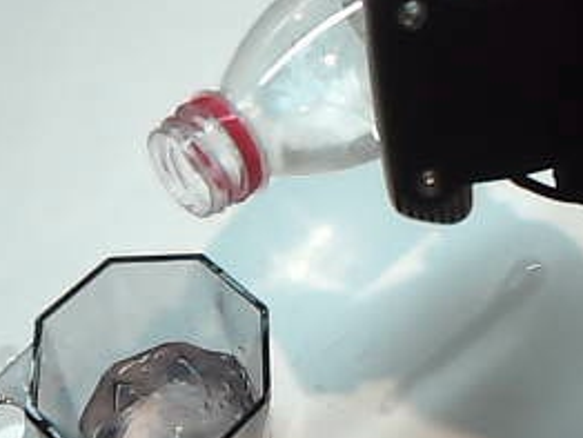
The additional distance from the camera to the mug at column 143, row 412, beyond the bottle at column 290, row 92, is 5.5 in.
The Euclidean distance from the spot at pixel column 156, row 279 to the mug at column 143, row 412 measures 3.3 in.
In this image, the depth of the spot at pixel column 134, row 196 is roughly 19.1 in.
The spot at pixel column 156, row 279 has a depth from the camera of 14.0 in.
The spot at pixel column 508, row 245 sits 18.4 in from the camera.
